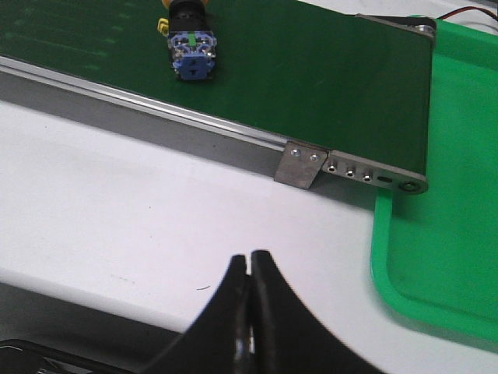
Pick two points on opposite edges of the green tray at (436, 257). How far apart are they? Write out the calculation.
Actual size ≈ 25.0 cm
Edges: (434, 41), (434, 325)
Apparent size = 325 - 41 = 284 px
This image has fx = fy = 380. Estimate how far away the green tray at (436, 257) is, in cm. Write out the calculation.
Depth = focal length · actual size / apparent size = 380 · 25.0 / 284 = 33.5 cm
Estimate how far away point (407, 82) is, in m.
0.334
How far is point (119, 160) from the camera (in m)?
0.348
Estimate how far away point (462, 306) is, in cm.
32.5
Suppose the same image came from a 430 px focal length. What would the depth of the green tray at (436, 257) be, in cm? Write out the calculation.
Depth = focal length · actual size / apparent size = 430 · 25.0 / 284 = 37.9 cm
